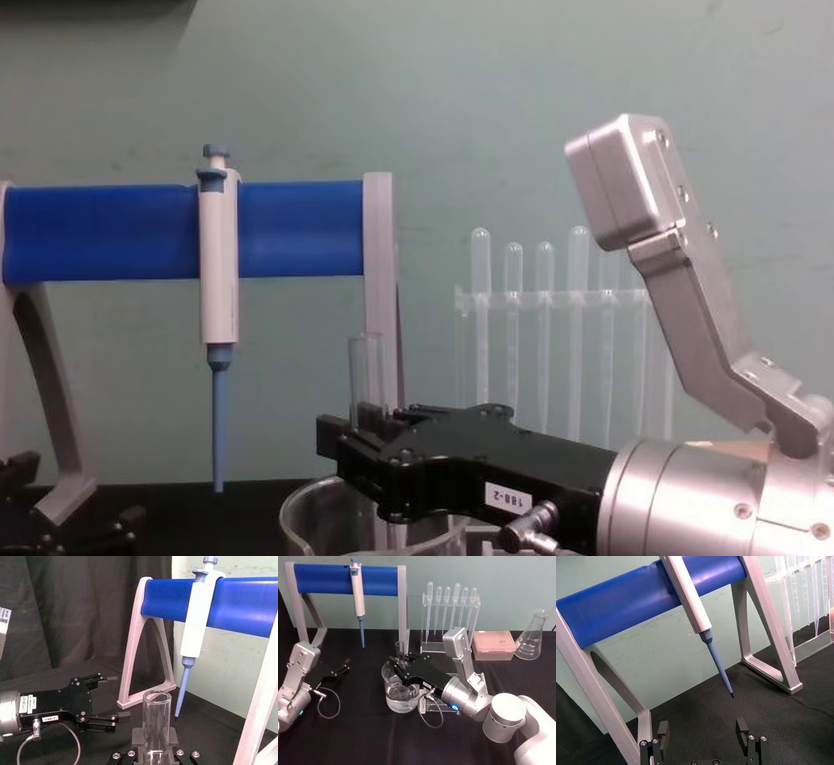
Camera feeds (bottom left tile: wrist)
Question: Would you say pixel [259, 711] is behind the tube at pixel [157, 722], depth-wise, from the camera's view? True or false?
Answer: True.

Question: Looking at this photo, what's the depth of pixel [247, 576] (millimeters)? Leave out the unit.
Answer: 659

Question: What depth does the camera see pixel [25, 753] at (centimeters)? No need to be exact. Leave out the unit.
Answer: 37

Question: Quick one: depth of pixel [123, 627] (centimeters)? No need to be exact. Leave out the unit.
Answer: 83

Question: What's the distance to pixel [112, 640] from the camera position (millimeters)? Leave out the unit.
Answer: 833

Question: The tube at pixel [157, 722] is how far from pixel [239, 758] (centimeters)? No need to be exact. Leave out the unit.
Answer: 20

